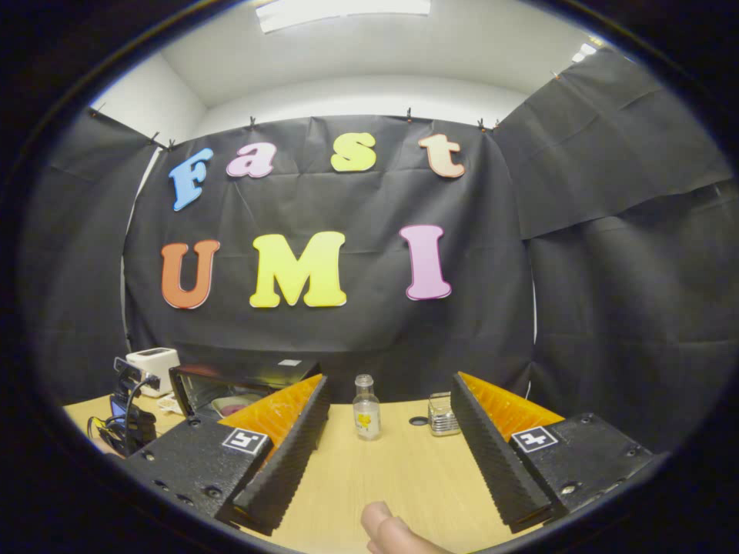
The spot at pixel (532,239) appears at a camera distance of 852 millimeters.
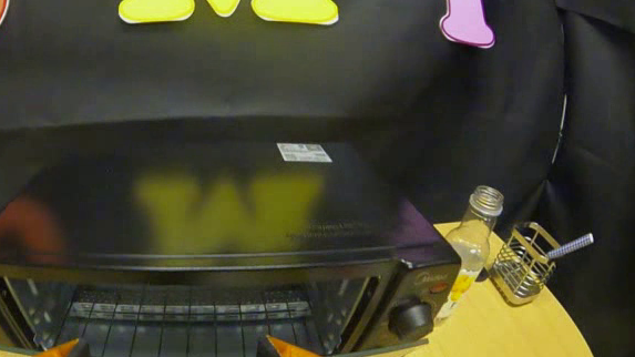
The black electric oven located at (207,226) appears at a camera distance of 200 millimeters.
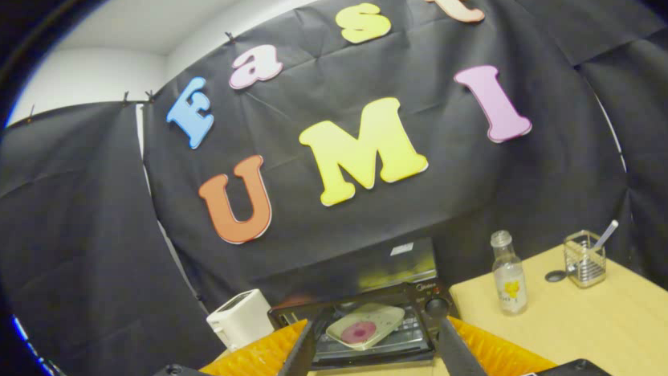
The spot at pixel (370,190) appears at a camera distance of 804 millimeters.
